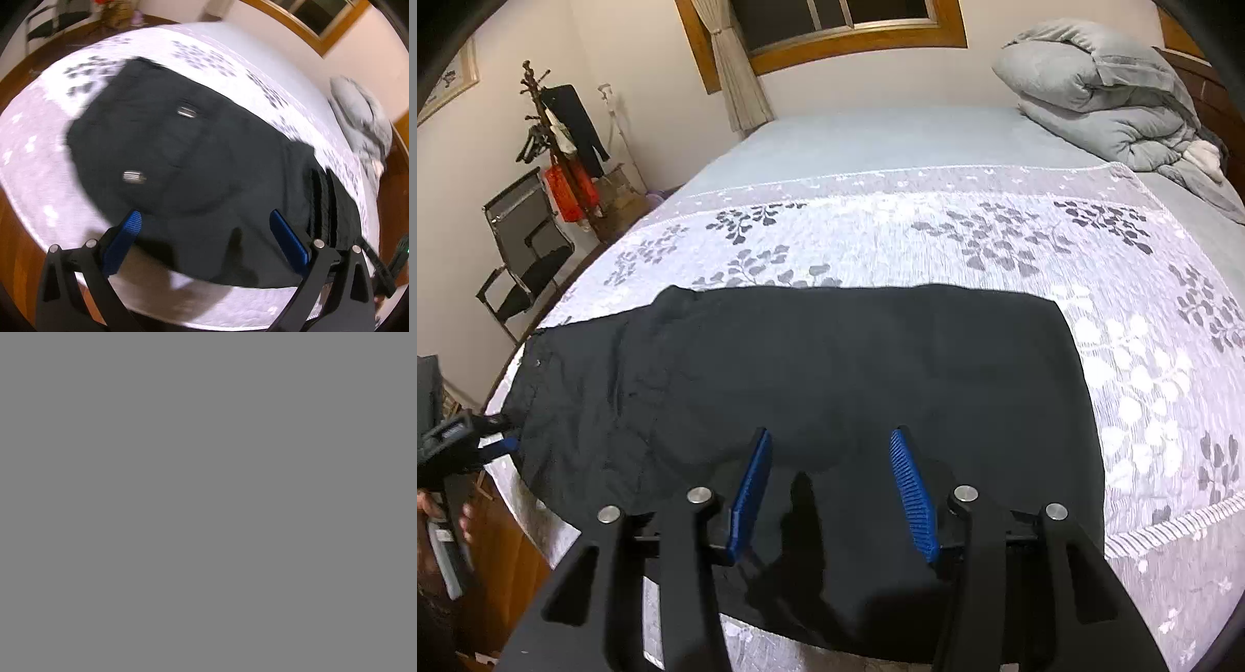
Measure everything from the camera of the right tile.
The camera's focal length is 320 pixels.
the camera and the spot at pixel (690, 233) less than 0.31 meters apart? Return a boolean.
false
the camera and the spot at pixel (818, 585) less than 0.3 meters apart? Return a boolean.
true
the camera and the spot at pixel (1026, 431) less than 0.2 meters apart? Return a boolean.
true
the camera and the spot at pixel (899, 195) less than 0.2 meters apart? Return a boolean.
false
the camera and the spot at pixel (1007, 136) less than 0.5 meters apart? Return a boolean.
false
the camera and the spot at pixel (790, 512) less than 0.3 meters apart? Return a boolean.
true
